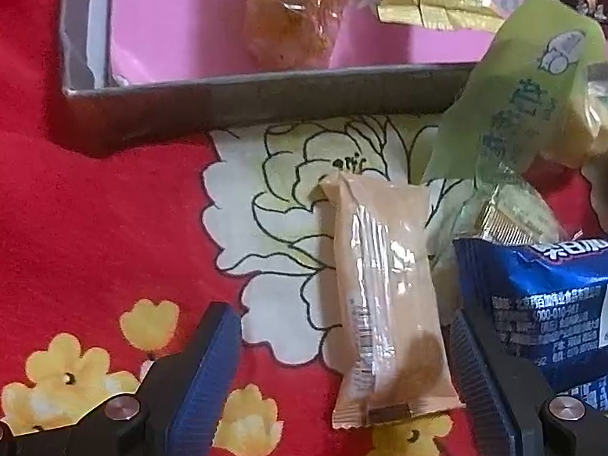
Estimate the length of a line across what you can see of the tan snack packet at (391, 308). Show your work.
Physical size: about 7.3 cm
Edge pixels: (386, 181), (397, 420)
Size in the image = sqrt((397 - 386)^2 + (420 - 181)^2) = 239 px
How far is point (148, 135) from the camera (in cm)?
13.8
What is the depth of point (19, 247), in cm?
11.5
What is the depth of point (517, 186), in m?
0.156
